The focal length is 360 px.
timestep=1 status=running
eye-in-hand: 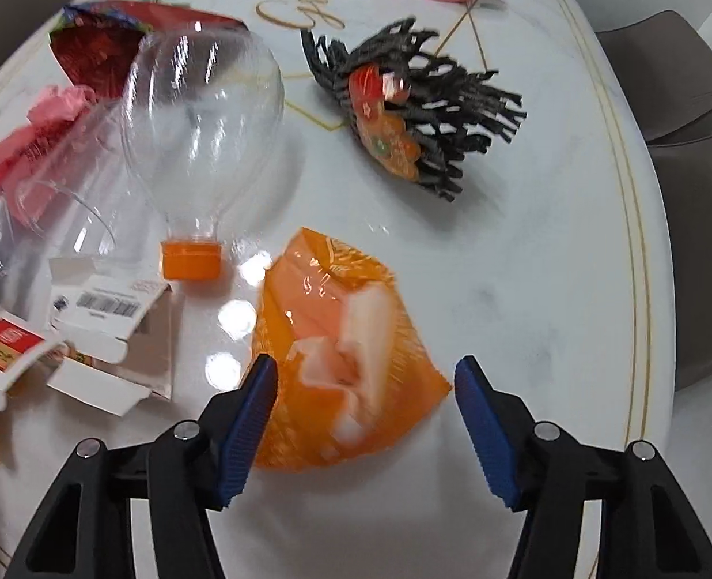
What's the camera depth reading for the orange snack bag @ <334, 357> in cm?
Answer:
11.8 centimetres
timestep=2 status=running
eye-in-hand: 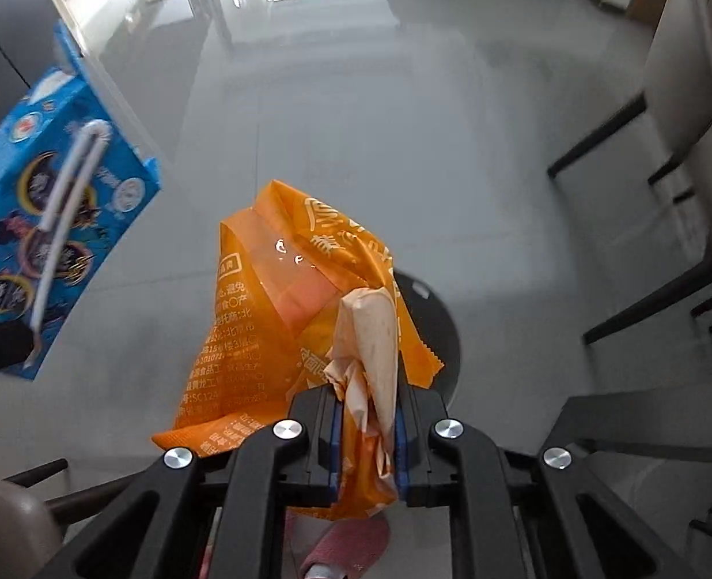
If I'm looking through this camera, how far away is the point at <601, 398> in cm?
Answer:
47.5 centimetres
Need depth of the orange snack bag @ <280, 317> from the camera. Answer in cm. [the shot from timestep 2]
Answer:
10.8 centimetres
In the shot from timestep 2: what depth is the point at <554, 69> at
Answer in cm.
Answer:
88.4 centimetres
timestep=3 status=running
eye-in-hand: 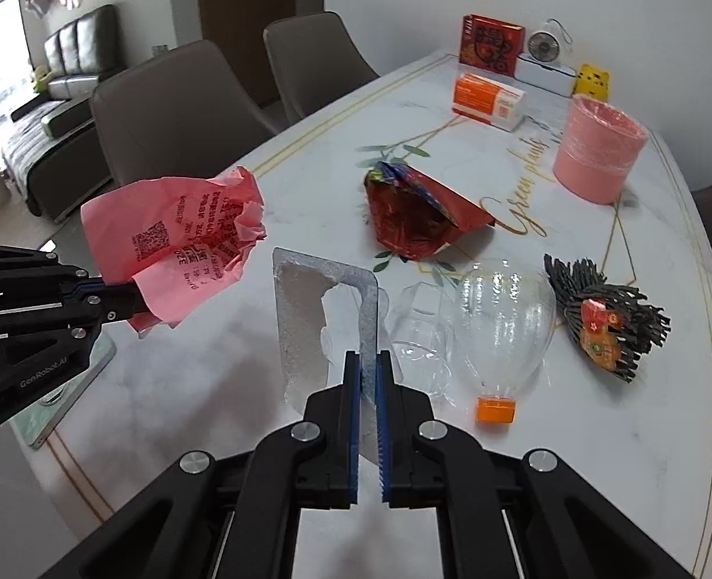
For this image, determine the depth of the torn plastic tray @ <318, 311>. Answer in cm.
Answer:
14.2 centimetres
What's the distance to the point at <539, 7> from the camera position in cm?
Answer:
67.6 centimetres
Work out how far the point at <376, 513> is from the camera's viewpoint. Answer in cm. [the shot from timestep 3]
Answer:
21.5 centimetres
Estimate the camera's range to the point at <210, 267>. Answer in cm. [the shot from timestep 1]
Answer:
15.1 centimetres
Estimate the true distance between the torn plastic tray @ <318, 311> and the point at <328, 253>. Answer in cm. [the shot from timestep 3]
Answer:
23.7 centimetres
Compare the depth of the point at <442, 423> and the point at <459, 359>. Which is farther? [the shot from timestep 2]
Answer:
the point at <459, 359>
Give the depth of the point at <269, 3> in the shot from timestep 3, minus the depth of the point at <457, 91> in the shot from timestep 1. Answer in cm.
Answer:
174.0 centimetres
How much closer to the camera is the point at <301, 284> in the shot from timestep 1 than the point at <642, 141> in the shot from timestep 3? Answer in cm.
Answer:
21.2 centimetres
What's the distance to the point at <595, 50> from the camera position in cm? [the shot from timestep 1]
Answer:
34.9 centimetres
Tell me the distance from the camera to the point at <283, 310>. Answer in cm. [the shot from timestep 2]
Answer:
10.9 centimetres
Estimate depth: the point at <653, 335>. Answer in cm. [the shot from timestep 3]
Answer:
21.0 centimetres
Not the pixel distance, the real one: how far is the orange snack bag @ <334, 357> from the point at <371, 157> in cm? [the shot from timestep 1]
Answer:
13.9 centimetres
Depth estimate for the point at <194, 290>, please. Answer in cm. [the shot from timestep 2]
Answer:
68.1 centimetres
